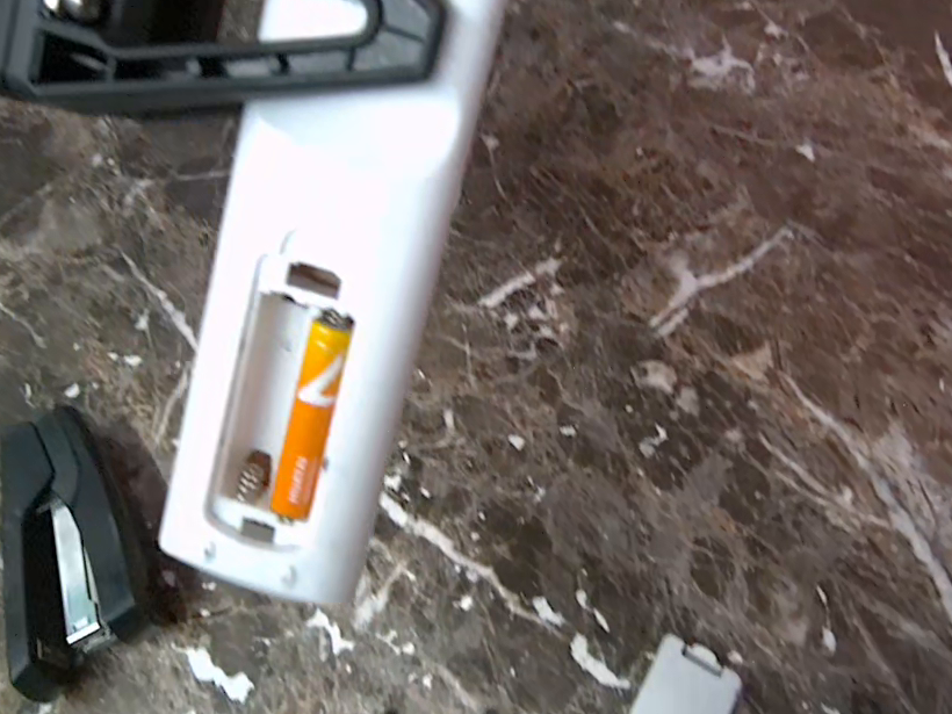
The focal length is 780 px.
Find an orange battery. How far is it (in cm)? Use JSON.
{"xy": [327, 337], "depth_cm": 17.0}
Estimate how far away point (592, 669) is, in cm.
25.6
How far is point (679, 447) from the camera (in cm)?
28.7
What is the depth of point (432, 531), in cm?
29.2
